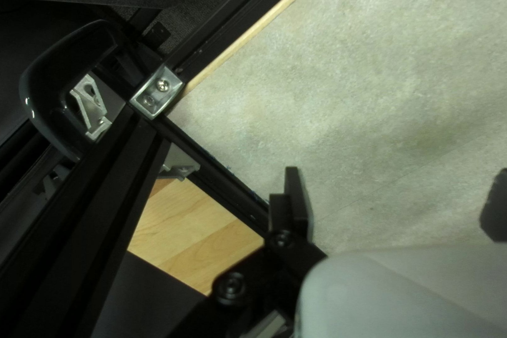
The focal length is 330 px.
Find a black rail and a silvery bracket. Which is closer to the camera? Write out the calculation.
Black rail: pixel (219, 175), depth ≈ 26.7 cm
Silvery bracket: pixel (157, 92), depth ≈ 22.9 cm
Comparison: 22.9 < 26.7
Closer: silvery bracket
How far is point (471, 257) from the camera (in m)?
0.078
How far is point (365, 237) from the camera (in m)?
0.335
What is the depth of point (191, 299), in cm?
61.9
